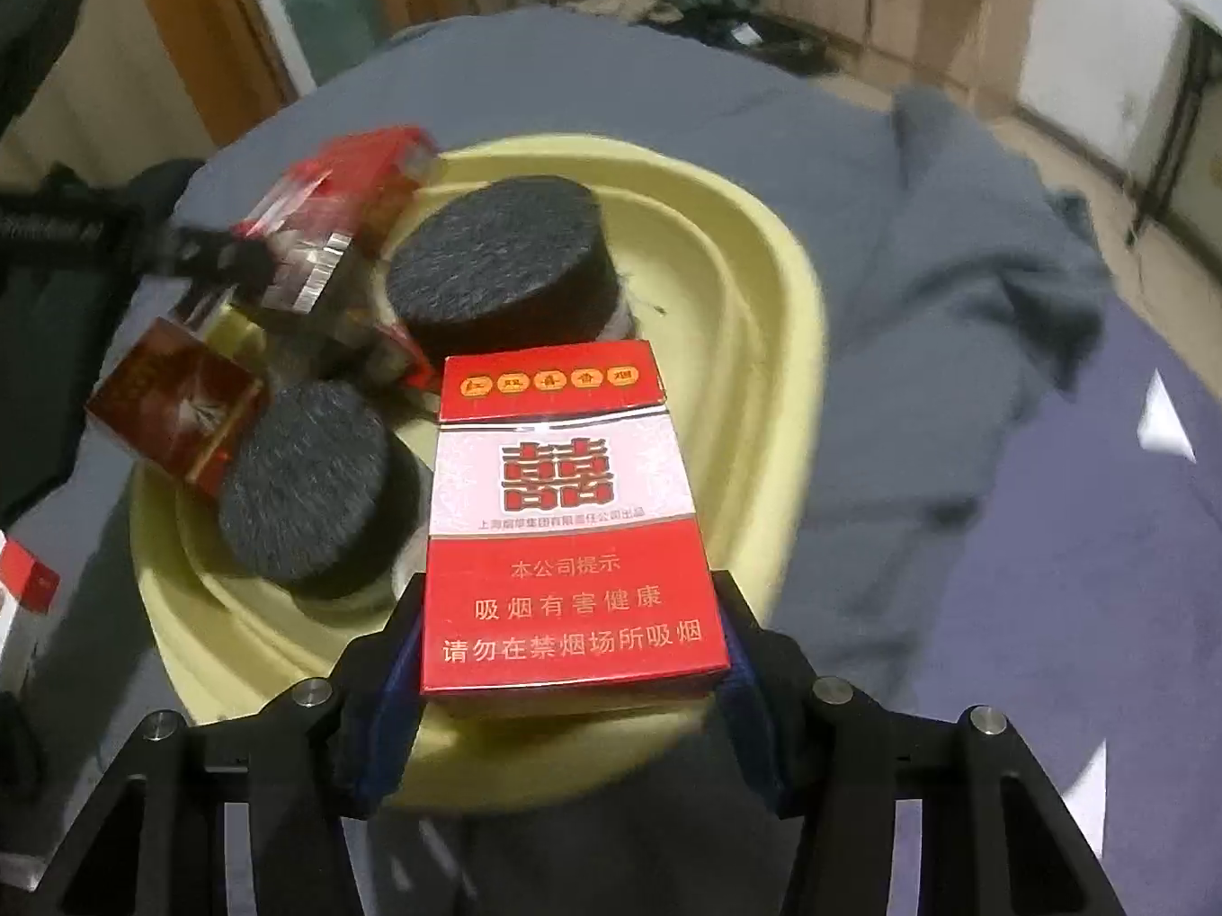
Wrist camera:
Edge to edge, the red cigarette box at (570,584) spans 2.1 in.
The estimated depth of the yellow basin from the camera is 7.3 in.
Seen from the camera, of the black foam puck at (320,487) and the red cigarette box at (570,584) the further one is the black foam puck.
